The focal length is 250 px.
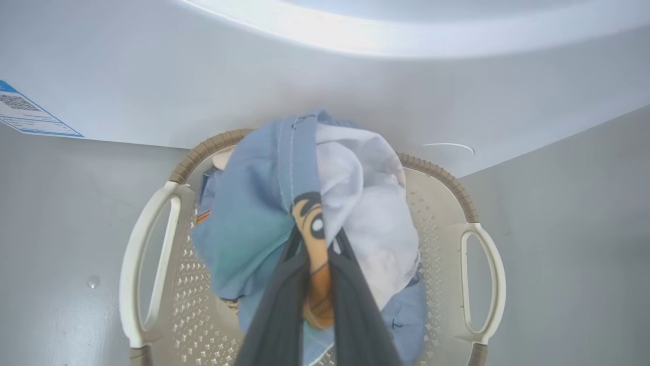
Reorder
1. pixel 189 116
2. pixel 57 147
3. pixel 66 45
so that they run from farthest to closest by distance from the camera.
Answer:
pixel 57 147 > pixel 189 116 > pixel 66 45

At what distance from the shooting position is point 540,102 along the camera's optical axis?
0.20m

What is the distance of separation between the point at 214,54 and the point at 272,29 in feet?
0.13

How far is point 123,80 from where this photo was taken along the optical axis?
0.17 meters

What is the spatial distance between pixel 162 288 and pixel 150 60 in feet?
0.52

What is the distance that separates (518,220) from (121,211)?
1.969 feet

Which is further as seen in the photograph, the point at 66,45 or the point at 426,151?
the point at 426,151

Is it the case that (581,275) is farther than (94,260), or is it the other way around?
(581,275)

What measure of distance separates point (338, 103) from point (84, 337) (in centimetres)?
34.6

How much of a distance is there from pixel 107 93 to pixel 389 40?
0.21 m

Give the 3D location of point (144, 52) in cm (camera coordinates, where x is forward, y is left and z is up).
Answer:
(14.6, 10.9, 7.6)

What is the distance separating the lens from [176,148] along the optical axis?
0.32 metres

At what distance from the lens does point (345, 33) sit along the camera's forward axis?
0.15m

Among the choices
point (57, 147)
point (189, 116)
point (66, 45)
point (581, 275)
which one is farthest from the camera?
point (581, 275)

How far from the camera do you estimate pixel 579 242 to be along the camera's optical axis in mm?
465

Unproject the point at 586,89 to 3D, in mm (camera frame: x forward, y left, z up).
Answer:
(182, -200, 69)

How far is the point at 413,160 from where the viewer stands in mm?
256

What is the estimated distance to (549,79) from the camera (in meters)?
0.17

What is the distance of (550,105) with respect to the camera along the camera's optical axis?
20.6cm

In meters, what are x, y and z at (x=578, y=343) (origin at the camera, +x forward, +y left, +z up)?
(0.402, -0.434, -0.283)

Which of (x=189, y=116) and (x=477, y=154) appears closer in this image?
(x=189, y=116)

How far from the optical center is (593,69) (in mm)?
160

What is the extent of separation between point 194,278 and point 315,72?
214 mm
